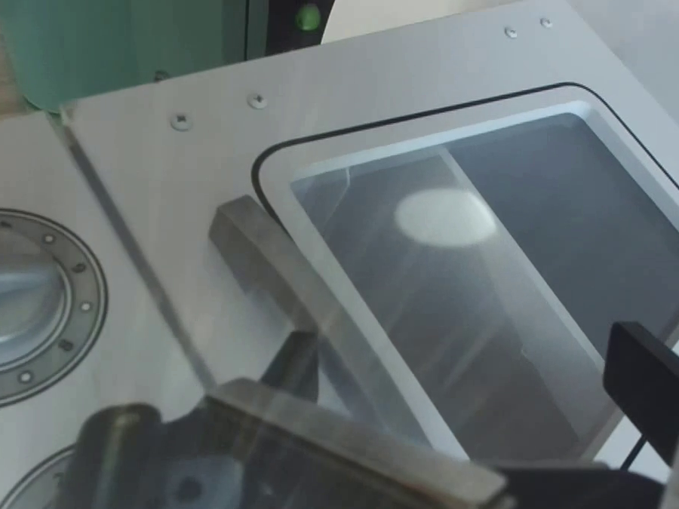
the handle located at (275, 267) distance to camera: 16 centimeters
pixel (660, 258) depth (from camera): 27 centimeters
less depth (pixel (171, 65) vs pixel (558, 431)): Pixel (558, 431)
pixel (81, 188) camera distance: 18 centimeters
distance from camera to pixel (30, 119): 18 centimeters
